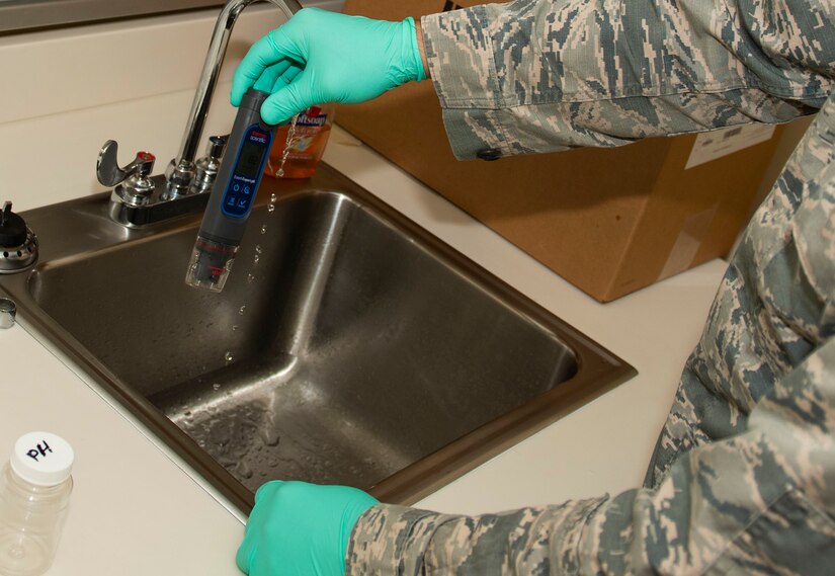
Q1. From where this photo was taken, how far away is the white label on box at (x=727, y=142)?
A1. Approximately 151.5 cm.

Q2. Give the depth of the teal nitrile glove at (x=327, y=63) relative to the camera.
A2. 128.0 cm.

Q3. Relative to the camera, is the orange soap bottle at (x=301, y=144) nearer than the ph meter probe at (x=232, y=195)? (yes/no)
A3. No.

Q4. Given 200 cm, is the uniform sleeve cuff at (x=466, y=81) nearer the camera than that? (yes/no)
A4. Yes.

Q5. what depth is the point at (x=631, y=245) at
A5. It's 148.7 cm away.

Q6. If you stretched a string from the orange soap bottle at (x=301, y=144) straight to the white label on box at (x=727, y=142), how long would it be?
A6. Estimated: 41.2 cm.

